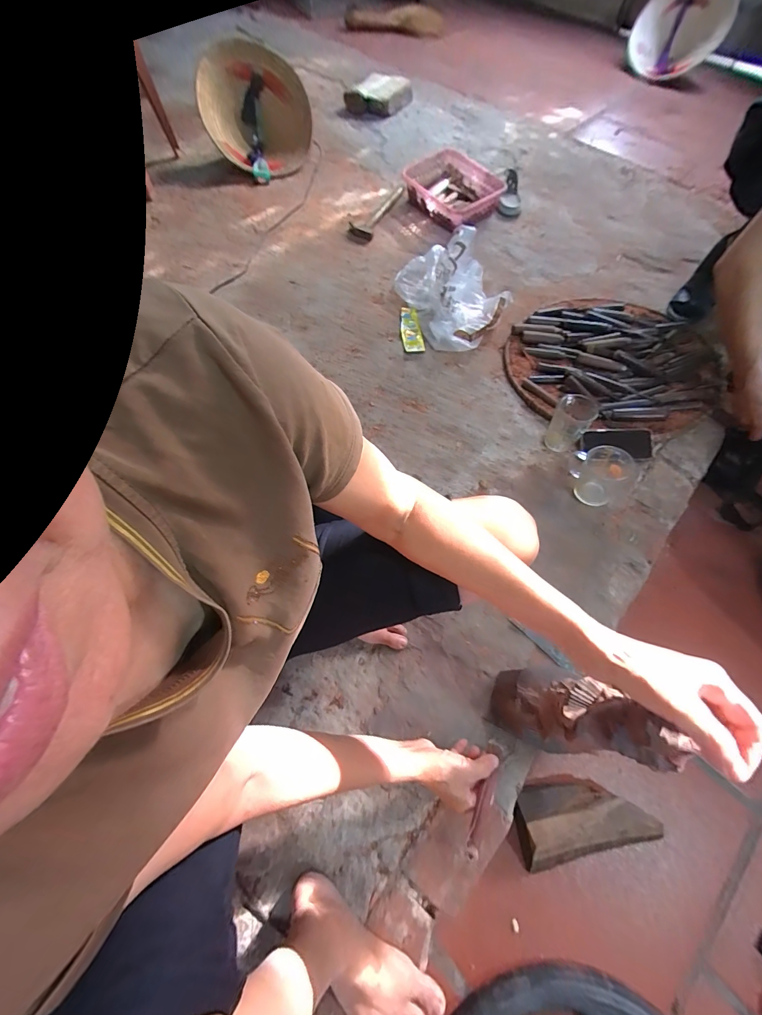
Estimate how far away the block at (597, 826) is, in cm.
60.1
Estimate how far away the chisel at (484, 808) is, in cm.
46.9
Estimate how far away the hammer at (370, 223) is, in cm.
113.9
